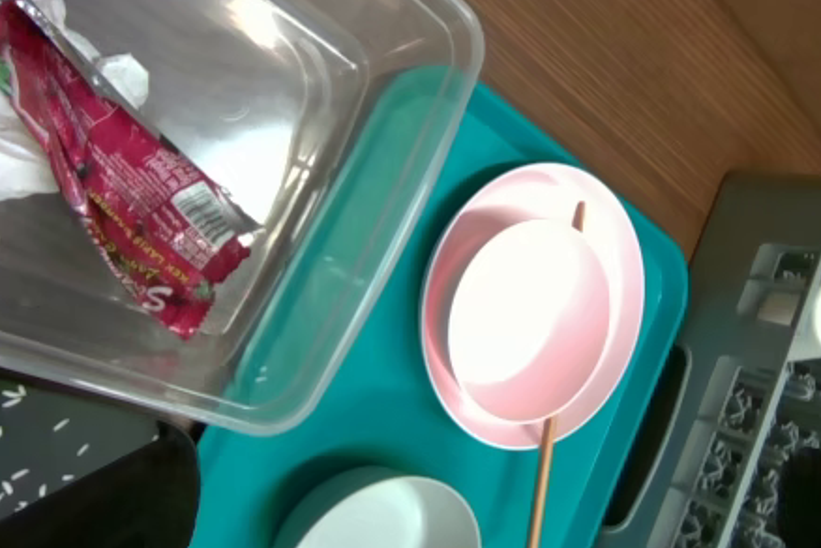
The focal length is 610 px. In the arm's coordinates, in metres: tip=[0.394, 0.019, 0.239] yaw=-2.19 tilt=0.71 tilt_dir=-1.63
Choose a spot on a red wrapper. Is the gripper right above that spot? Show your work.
Red wrapper: at (162, 218)
Spot straight below the gripper: (202, 287)
Offset right in the picture ≈ -0.013 m
Offset up in the picture ≈ 0.031 m
Picture right, in the arm's axes = (cos(yaw), sin(yaw)) = (cos(-2.19), sin(-2.19)) = (-0.580, -0.814)
Picture up, in the arm's axes = (-sin(yaw), cos(yaw)) = (0.814, -0.580)
Move = offset right × picture right + offset up × picture up = -0.013 × (-0.580, -0.814) + 0.031 × (0.814, -0.580) = (0.033, -0.007) m
New position = tip + move = (0.394, 0.019) + (0.033, -0.007) = (0.427, 0.012) m
Length of the move = √(0.033² + (-0.007)²) = 0.034 m
Lined up (within 0.02 m)? 0.034 ≥ 0.02, so no
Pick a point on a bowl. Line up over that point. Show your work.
Bowl: at (379, 533)
Spot straight below the gripper: (202, 287)
Offset right in the picture ≈ 0.096 m
Offset up in the picture ≈ -0.157 m
Picture right, in the arm's axes = (cos(yaw), sin(yaw)) = (cos(-2.19), sin(-2.19)) = (-0.580, -0.814)
Picture up, in the arm's axes = (-sin(yaw), cos(yaw)) = (0.814, -0.580)
Move = offset right × picture right + offset up × picture up = 0.096 × (-0.580, -0.814) + (-0.157) × (0.814, -0.580) = (-0.183, 0.013) m
New position = tip + move = (0.394, 0.019) + (-0.183, 0.013) = (0.211, 0.032) m
Length of the move = √((-0.183)² + 0.013²) = 0.183 m
Lined up before moving (within 0.02 m)? 0.183 ≥ 0.02, so no
